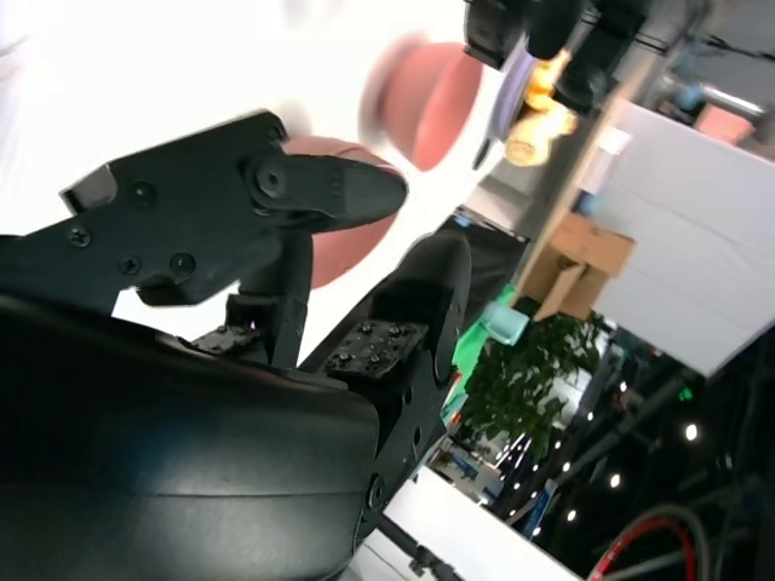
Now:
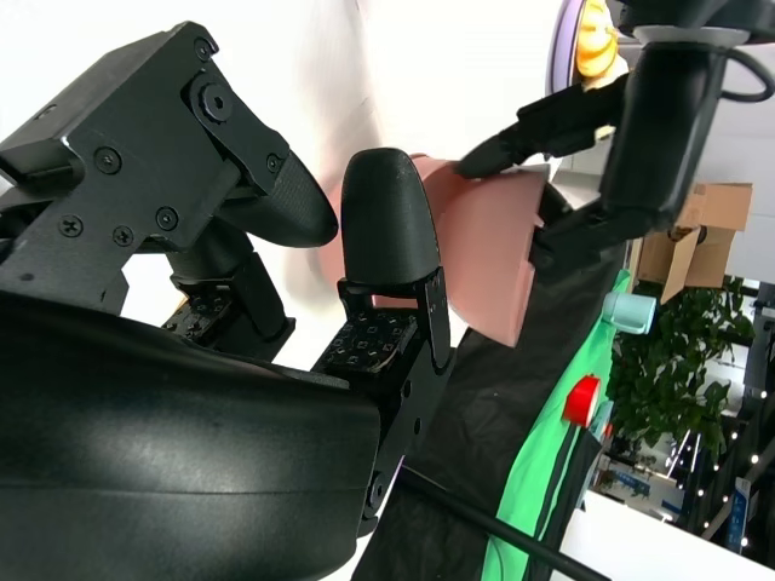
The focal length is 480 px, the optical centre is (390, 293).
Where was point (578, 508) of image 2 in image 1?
[410, 480]
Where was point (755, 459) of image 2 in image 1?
[566, 467]
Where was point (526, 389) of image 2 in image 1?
hidden
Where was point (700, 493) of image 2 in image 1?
[516, 486]
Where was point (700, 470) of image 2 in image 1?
[522, 467]
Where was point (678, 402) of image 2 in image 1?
[522, 407]
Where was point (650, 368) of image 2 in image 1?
[509, 373]
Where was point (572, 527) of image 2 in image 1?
[402, 496]
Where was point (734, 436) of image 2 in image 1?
[557, 445]
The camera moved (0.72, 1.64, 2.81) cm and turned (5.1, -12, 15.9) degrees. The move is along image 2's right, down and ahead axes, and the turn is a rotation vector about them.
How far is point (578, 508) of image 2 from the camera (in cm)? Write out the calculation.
Match in image 1: (410, 480)
Lens distortion: small
Without the rotation = (410, 480) rotated by (-5.1, 12, -15.9) degrees = (577, 512)
Shift in y = 512 - 508 = 4 px, too small to triangulate
Depth ≈ 178.2 cm
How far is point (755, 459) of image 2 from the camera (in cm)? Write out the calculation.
Match in image 1: (566, 467)
Lens distortion: small
Without the rotation = (566, 467) rotated by (-5.1, 12, -15.9) degrees = (756, 462)
Shift in y = 462 - 459 = 3 px, too small to triangulate
Depth ≈ 374.9 cm
